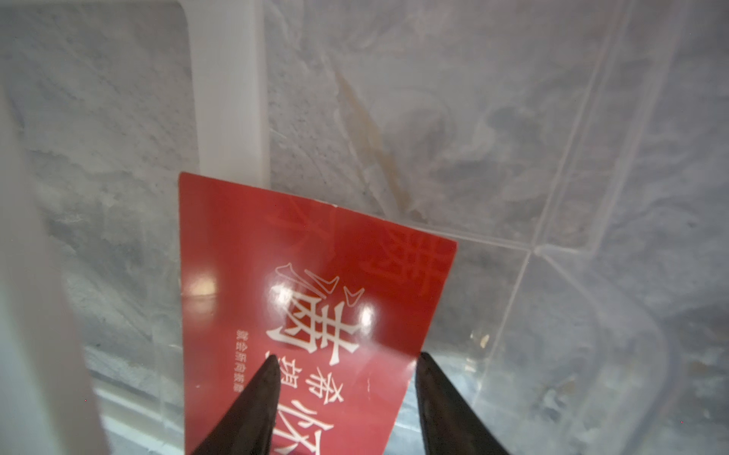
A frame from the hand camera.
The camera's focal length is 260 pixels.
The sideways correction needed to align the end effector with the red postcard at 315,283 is 1.3 centimeters to the left.
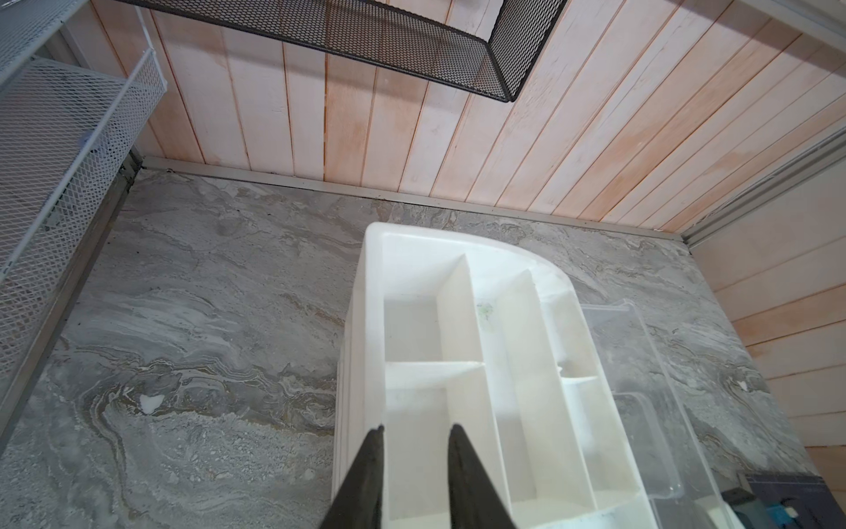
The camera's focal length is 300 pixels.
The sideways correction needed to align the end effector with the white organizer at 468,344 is 2.9 centimeters to the right.
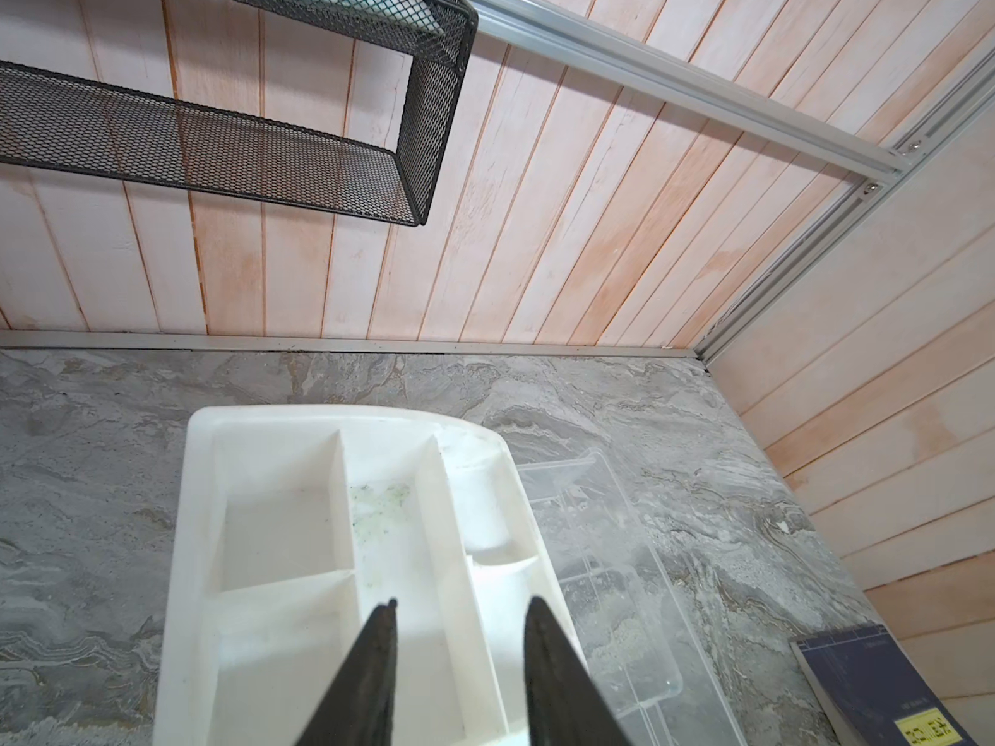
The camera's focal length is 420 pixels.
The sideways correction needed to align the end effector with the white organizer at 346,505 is 4.9 centimeters to the left.
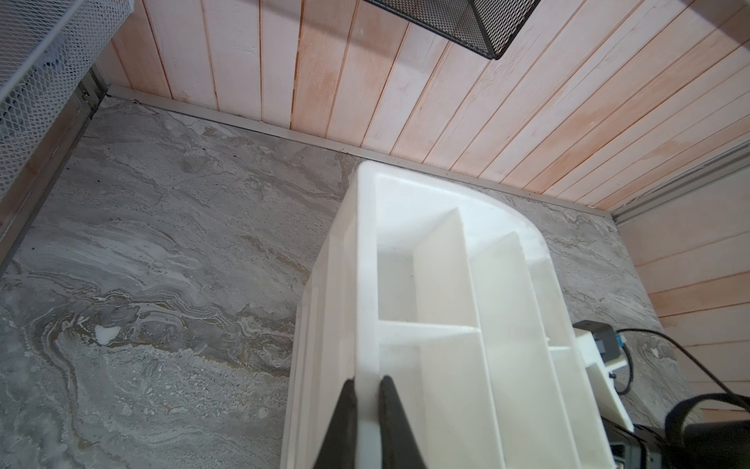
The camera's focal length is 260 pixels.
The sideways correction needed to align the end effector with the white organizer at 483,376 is 5.9 centimeters to the right.
